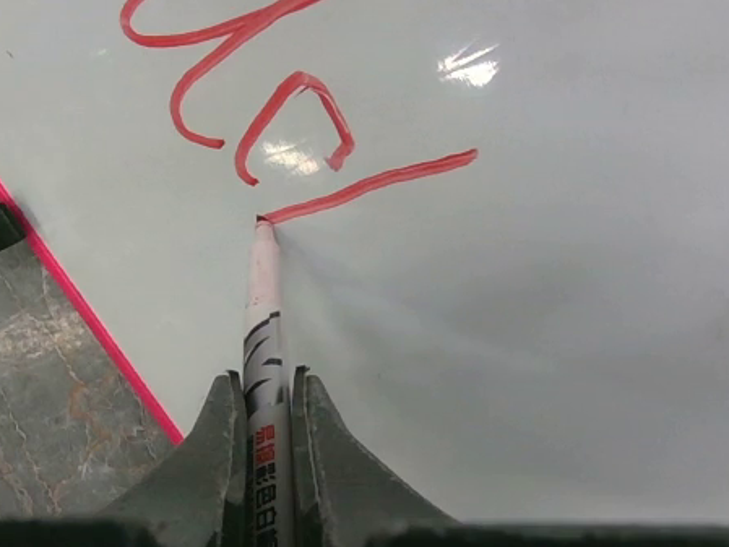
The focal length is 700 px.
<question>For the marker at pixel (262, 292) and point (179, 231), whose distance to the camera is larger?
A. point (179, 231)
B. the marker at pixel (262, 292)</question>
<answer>A.</answer>
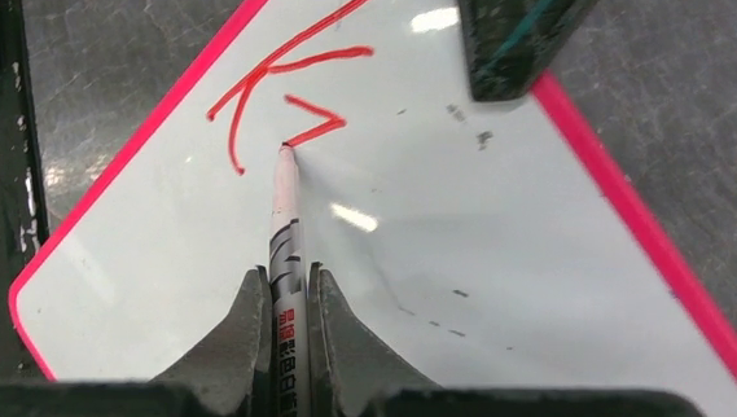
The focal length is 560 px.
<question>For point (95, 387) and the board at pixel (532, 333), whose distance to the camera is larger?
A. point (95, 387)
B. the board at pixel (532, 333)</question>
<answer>B.</answer>
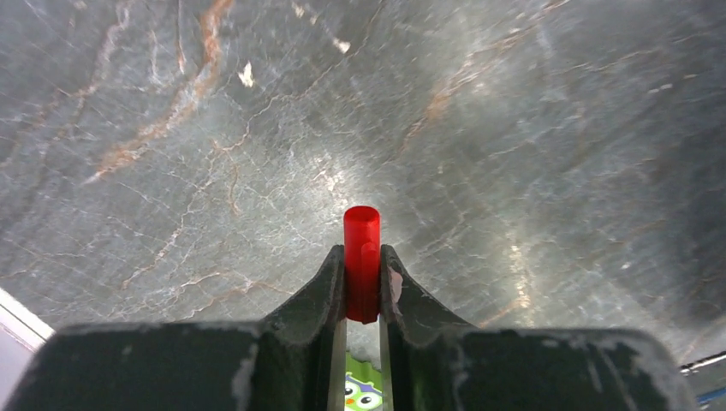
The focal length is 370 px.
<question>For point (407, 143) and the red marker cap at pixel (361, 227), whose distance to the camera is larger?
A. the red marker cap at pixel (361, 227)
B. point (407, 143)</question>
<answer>B.</answer>
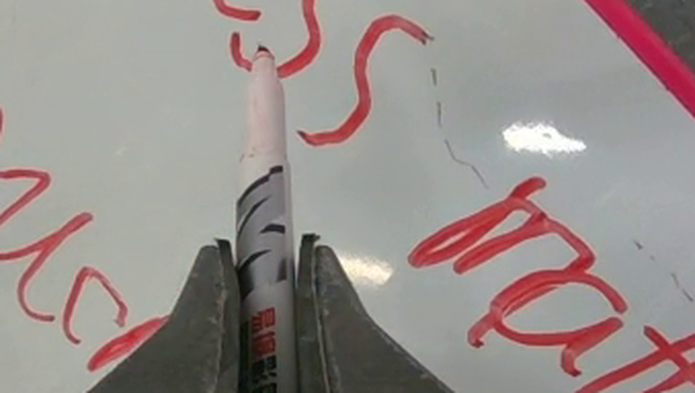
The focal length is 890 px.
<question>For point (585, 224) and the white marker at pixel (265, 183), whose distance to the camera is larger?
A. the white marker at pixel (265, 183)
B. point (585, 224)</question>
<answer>B.</answer>
